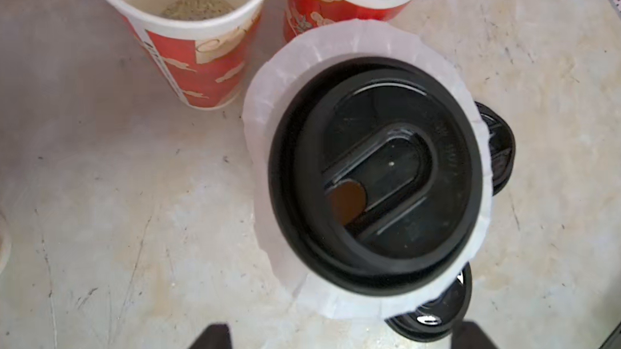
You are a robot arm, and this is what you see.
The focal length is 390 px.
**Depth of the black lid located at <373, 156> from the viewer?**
about 5.8 in

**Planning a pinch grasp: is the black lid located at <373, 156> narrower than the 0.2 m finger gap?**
yes

